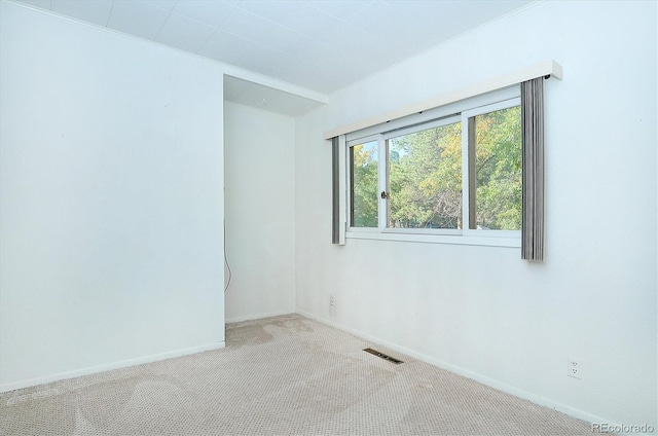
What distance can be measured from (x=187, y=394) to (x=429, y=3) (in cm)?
279

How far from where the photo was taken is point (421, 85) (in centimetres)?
284

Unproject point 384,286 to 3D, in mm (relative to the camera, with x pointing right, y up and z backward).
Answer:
(473, -588, -3127)

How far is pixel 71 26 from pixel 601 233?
349 cm

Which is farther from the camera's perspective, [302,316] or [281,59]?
[302,316]

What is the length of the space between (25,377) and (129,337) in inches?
23.4

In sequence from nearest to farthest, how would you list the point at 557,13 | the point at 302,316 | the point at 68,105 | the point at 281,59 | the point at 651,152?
the point at 651,152 → the point at 557,13 → the point at 68,105 → the point at 281,59 → the point at 302,316

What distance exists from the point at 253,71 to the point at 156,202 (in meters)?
1.42

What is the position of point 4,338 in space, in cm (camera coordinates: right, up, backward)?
(-198, -74, -222)

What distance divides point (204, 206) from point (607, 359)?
2.83 m

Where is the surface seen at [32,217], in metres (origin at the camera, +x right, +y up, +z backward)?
(-1.89, 0.00, -2.32)

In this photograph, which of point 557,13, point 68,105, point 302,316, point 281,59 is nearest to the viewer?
point 557,13

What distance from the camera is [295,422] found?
1.91 meters

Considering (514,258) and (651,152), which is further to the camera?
(514,258)

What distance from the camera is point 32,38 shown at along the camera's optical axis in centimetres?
233

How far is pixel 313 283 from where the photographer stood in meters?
3.96

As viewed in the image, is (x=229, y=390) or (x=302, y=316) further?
(x=302, y=316)

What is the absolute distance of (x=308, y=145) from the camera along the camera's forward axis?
13.4ft

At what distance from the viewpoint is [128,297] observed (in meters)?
2.64

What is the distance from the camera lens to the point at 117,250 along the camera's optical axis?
2.60m

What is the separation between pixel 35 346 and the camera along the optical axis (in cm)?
232

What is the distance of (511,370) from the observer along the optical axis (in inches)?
88.4

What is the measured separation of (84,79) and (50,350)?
1820 millimetres
